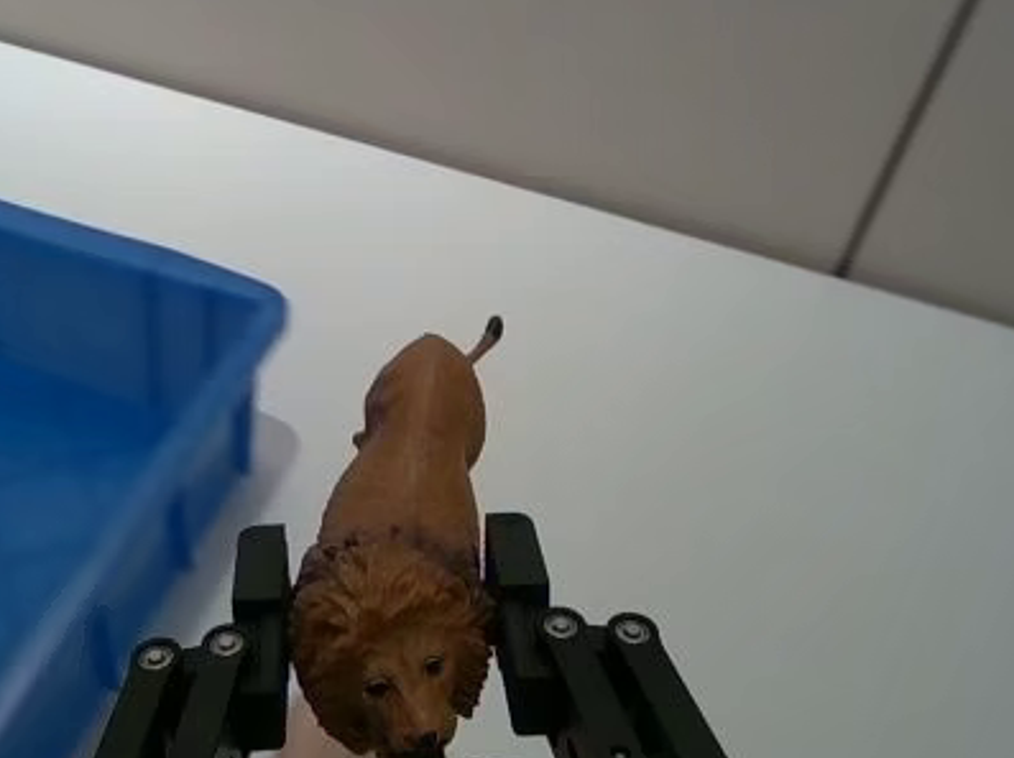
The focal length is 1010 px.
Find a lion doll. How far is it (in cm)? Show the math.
Location: (409, 455)
Edges: (315, 541), (478, 546)
Apparent size = sqrt((478 - 315)^2 + (546 - 541)^2) = 163 px
Physical size ≈ 2.6 cm
Distance from the camera = focal length * physical size / apparent size = 1010 * 2.6 / 163 = 16.1 cm
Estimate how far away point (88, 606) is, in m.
0.258
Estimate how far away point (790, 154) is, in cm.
49.4
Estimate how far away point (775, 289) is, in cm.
49.9
